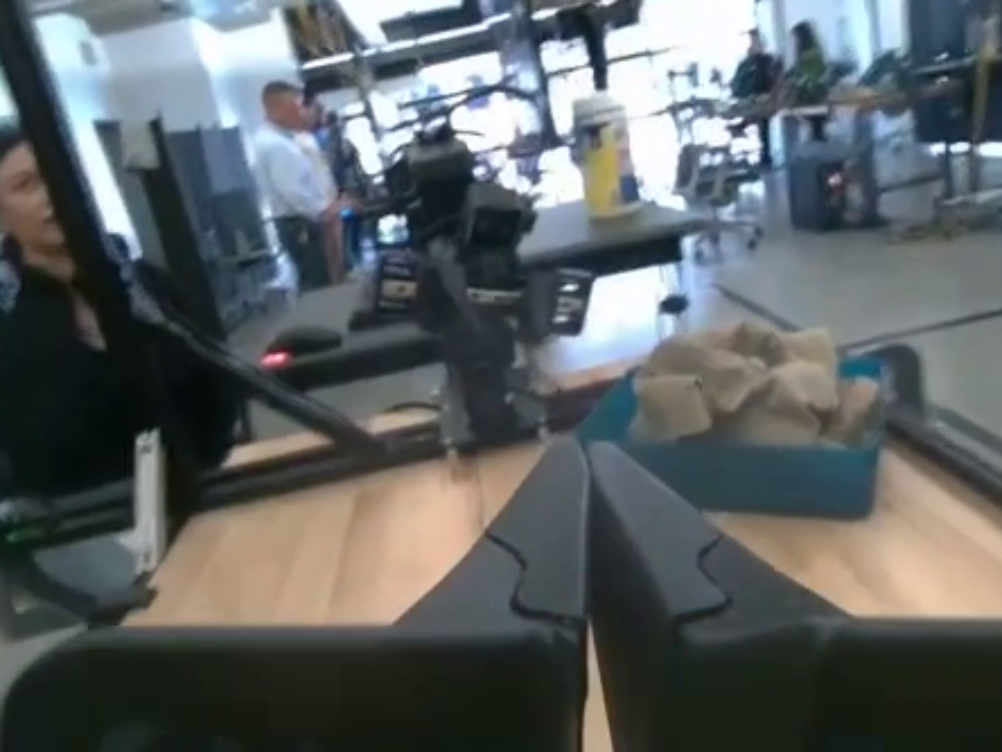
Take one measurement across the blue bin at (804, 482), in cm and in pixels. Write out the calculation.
Physical span ≈ 27.5 cm
Edges: (580, 425), (874, 484)
Apparent span = sqrt((874 - 580)^2 + (484 - 425)^2) = 300 px
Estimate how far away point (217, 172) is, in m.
4.398
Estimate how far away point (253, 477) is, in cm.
84.8
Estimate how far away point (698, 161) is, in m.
4.927
